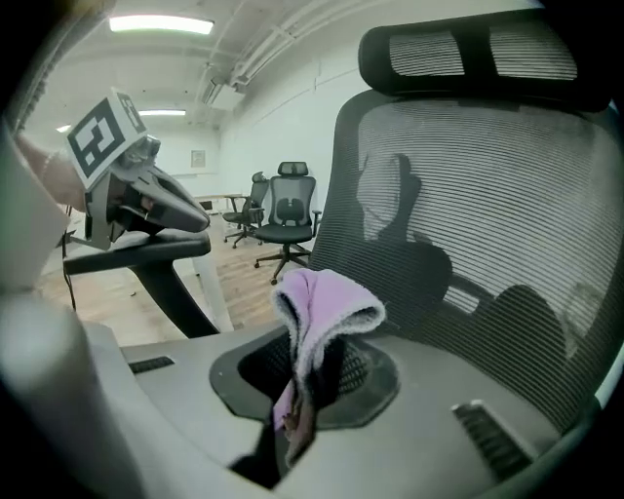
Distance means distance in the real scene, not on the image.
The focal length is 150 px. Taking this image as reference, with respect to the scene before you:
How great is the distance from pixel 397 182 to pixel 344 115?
191 millimetres

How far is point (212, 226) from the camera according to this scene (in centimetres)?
300.6

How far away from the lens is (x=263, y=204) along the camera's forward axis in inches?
87.12

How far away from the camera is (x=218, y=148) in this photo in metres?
3.669

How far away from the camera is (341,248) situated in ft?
0.705

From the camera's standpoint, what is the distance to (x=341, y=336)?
7.6cm

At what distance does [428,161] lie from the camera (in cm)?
13.3

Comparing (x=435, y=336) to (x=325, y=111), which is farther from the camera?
(x=325, y=111)

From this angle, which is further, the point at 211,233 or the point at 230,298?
the point at 211,233

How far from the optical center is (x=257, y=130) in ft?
6.651

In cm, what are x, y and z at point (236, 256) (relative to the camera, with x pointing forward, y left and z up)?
(172.9, 93.3, -10.7)

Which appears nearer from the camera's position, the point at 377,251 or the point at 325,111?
the point at 377,251

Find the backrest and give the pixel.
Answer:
[468,185]

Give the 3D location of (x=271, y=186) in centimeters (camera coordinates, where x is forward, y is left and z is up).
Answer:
(157.6, 45.1, 69.7)

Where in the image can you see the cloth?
(328,302)

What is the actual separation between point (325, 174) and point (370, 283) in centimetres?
147.4

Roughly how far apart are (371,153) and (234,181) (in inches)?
141.47

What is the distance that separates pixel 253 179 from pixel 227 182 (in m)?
1.713

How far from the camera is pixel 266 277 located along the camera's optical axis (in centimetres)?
137.2
